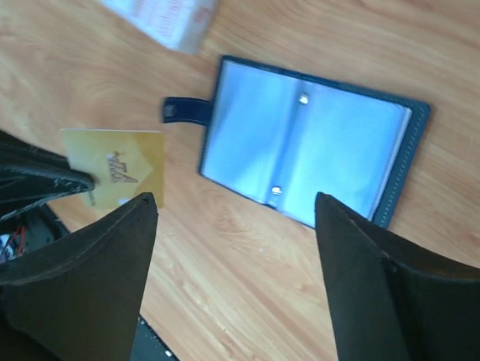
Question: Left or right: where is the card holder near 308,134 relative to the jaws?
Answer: right

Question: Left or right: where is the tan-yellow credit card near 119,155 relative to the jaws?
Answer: left

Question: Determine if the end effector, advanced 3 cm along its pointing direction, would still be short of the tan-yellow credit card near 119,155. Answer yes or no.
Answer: yes

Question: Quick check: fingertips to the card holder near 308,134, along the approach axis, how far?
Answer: 3.6 in

